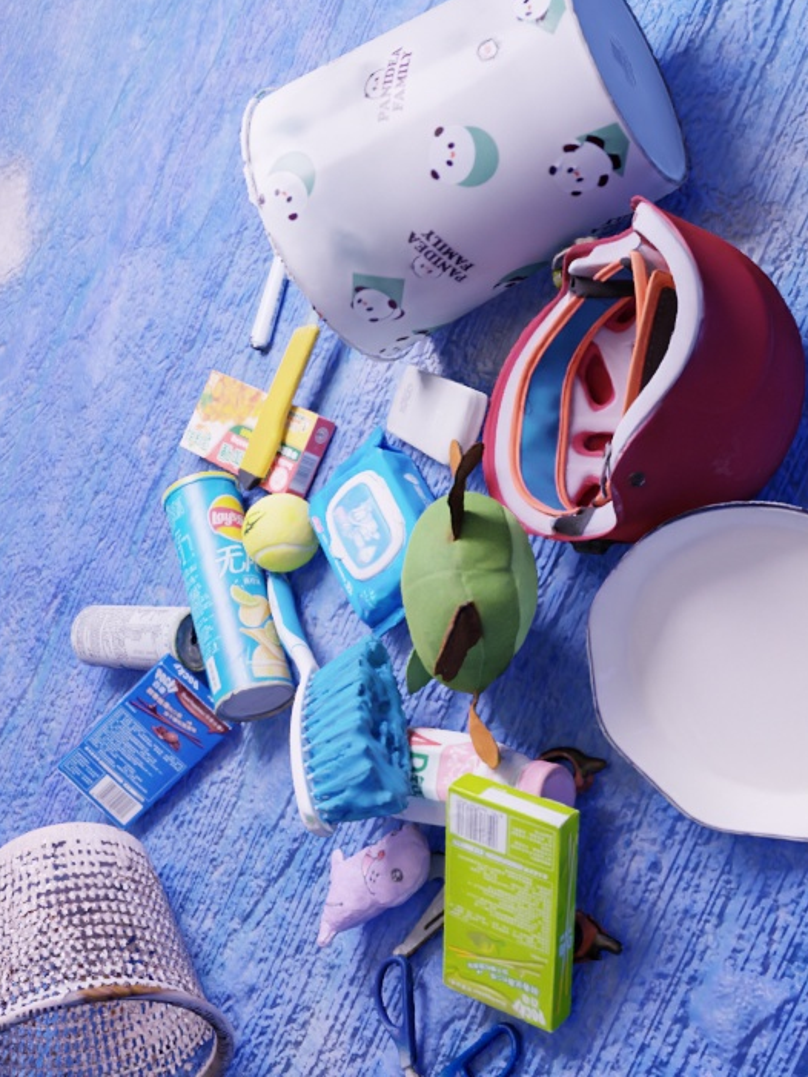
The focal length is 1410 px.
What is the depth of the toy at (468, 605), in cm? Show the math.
Opposite edges: (480, 443), (480, 759)
Actual size ≈ 21.1 cm
Apparent size = 759 - 443 = 316 px
Distance = focal length * actual size / apparent size = 1410 * 21.1 / 316 = 94.1 cm
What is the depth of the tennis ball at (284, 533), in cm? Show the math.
Opposite edges: (282, 493), (282, 573)
Actual size ≈ 6.6 cm
Apparent size = 573 - 493 = 80 px
Distance = focal length * actual size / apparent size = 1410 * 6.6 / 80 = 116.3 cm
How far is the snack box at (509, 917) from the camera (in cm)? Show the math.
Opposite edges: (513, 787), (504, 1012)
Actual size ≈ 14.7 cm
Apparent size = sqrt((513 - 504)^2 + (1012 - 787)^2) = 225 px
Distance = focal length * actual size / apparent size = 1410 * 14.7 / 225 = 92.1 cm
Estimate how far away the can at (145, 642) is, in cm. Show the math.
Opposite edges: (70, 635), (196, 639)
Actual size ≈ 11.4 cm
Apparent size = sqrt((196 - 70)^2 + (639 - 635)^2) = 126 px
Distance = focal length * actual size / apparent size = 1410 * 11.4 / 126 = 127.6 cm
